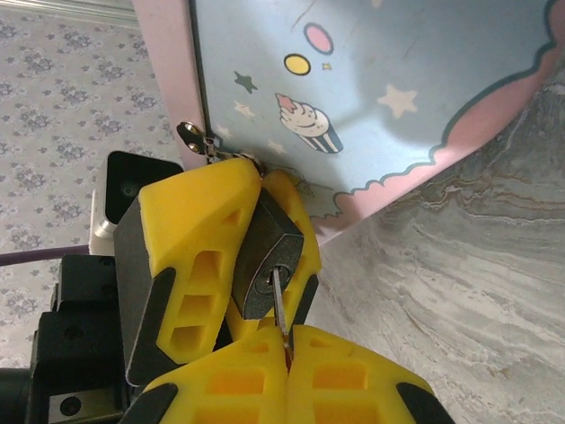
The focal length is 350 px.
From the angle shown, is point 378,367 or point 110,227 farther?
point 110,227

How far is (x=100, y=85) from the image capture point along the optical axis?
2.322 feet

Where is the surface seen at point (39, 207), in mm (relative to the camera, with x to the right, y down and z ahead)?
(-454, -9, 650)

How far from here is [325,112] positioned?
75 mm

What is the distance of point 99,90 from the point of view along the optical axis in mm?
706

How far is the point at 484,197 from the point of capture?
168mm

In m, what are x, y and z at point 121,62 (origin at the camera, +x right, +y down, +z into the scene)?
(-0.335, -0.311, 0.724)

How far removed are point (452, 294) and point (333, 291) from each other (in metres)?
0.156

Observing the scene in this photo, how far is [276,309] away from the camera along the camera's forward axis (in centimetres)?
9.7

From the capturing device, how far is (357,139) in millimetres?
76

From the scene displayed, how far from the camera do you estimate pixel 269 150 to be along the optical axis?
10.4 centimetres

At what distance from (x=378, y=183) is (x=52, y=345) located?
0.390 feet

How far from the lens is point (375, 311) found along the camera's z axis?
0.857 feet

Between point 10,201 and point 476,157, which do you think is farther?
point 10,201

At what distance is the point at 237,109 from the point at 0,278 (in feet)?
2.408

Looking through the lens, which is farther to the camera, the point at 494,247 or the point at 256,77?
the point at 494,247

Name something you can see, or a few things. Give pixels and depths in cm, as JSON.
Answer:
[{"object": "pastel blue-pink tin", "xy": [398, 86], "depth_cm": 6.2}, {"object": "round keyhole", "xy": [267, 282], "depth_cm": 10.2}, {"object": "marbled bench", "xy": [470, 267], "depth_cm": 17.6}]

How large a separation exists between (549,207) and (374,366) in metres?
0.117
